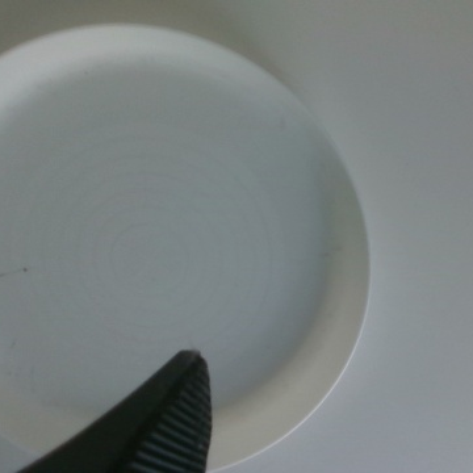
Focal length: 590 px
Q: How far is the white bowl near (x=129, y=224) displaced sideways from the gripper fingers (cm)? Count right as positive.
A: -8.9
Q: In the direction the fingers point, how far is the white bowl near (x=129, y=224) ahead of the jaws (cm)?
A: 13.6
